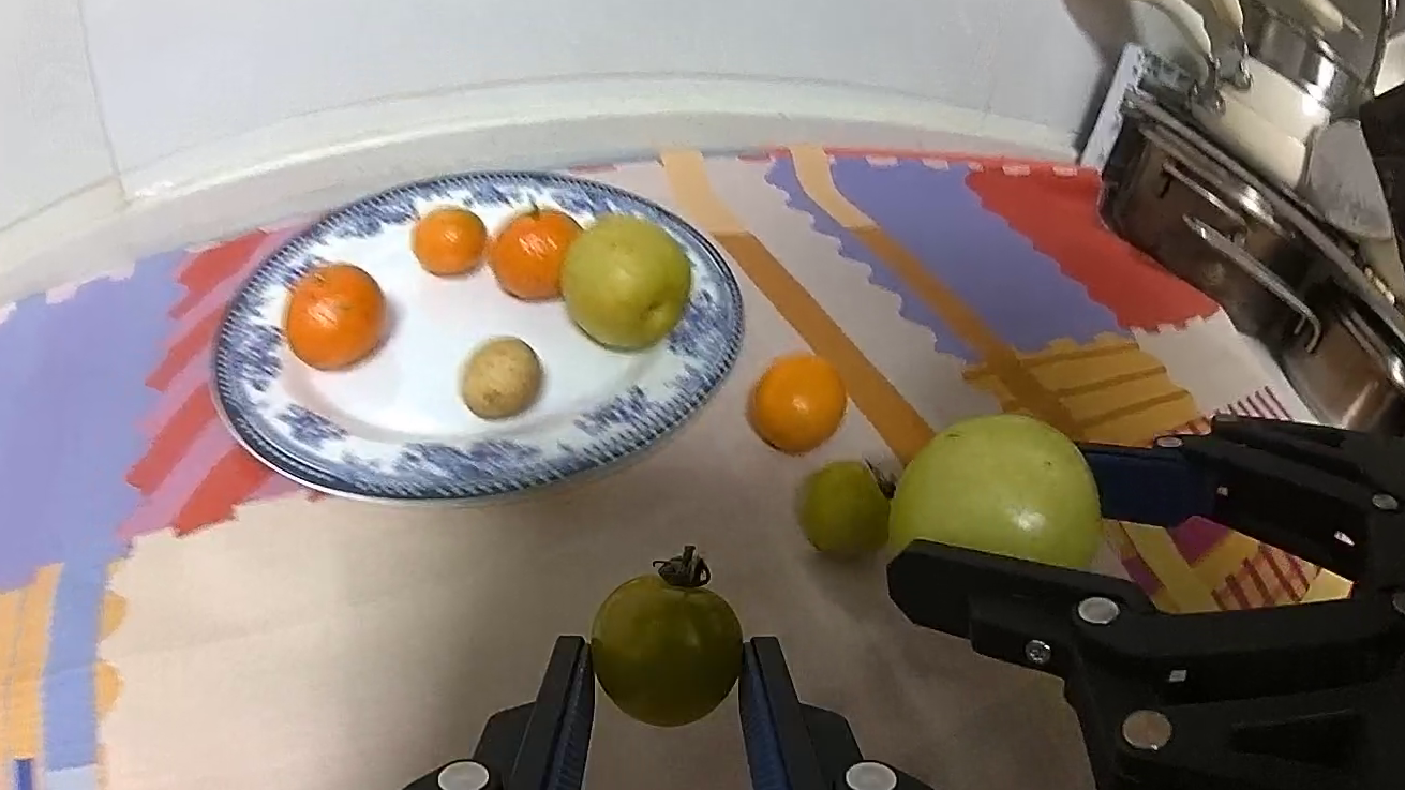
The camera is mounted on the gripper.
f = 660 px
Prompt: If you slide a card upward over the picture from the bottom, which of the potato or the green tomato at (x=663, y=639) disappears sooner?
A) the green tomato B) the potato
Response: A) the green tomato

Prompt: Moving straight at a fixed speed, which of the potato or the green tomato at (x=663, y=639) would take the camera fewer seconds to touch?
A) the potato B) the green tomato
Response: B) the green tomato

